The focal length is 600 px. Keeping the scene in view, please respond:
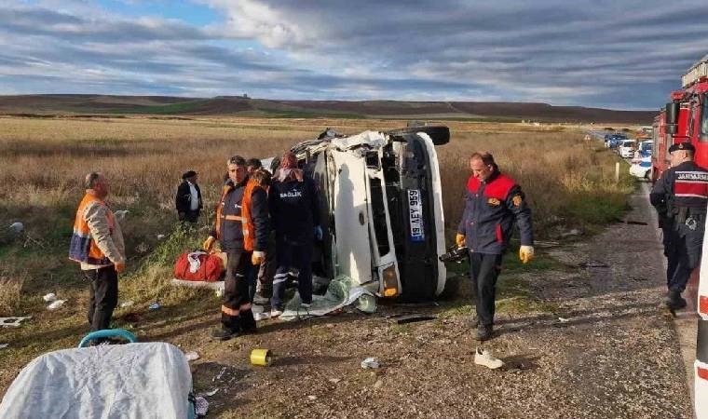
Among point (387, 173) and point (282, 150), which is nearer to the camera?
point (387, 173)

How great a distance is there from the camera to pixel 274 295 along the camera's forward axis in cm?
631

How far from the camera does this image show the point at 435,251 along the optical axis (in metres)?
6.29

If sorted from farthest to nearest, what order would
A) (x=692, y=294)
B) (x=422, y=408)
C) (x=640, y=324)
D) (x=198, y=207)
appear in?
(x=198, y=207) > (x=692, y=294) > (x=640, y=324) > (x=422, y=408)

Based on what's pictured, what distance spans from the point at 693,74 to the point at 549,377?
30.2ft

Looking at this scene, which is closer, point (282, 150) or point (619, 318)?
point (619, 318)

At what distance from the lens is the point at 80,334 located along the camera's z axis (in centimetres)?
596

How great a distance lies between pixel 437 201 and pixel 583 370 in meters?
2.22

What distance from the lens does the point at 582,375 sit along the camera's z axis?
4.57 meters

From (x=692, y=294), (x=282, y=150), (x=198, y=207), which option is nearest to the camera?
(x=692, y=294)

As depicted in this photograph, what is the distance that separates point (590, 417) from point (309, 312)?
300cm

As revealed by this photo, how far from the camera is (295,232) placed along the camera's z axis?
619cm

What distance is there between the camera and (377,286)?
6.27m

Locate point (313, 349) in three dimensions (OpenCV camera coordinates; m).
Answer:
(-0.36, 1.23, 5.29)

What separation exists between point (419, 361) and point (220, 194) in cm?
968

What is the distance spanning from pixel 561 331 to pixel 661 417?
1636 mm

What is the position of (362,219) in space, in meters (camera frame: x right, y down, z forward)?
(0.09, 0.10, 6.30)

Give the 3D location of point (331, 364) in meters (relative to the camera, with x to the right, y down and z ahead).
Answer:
(-0.19, 1.27, 4.95)

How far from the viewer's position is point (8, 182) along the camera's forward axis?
14125 millimetres

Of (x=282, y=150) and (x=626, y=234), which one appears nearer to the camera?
(x=626, y=234)

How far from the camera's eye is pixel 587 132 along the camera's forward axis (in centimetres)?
7075

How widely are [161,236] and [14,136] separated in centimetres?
3121

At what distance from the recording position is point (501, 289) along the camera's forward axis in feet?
23.1
